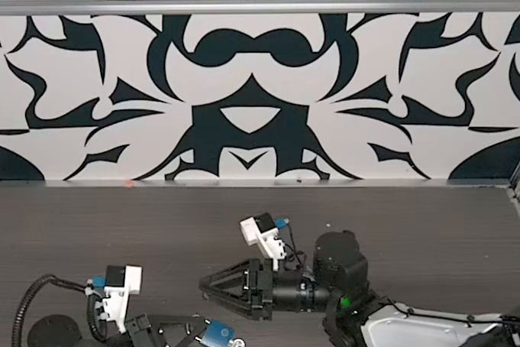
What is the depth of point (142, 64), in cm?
107.3
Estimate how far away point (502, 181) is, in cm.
129.0
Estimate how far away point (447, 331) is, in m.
0.599
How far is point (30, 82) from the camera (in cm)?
109.0
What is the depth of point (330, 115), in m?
1.162
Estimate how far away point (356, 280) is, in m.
0.734
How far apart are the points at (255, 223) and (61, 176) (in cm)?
61.7
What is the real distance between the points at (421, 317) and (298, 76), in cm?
59.7
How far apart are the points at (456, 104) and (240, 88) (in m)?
0.431
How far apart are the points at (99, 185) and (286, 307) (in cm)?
62.0
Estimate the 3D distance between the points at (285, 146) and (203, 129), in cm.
17.8
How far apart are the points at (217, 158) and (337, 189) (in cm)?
27.1
